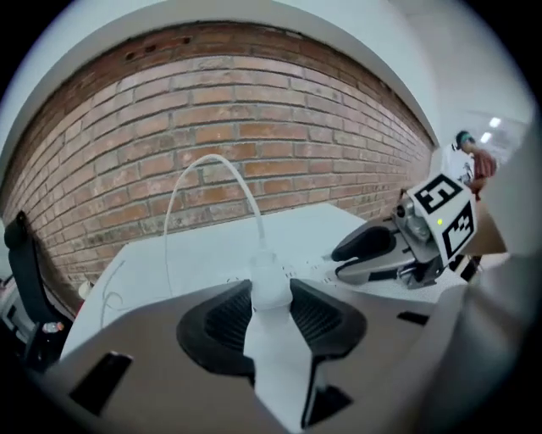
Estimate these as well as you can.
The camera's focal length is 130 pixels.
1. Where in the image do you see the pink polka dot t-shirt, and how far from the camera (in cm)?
I can't find the pink polka dot t-shirt in this picture.
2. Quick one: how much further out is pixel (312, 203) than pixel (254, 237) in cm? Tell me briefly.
It's 18.3 cm farther away.
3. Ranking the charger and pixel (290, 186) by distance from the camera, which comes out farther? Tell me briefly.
I think pixel (290, 186).
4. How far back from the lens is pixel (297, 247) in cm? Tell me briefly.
28.6 cm or so.
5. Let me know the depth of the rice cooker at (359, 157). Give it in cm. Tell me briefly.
I can't tell, because I don't see any rice cooker.
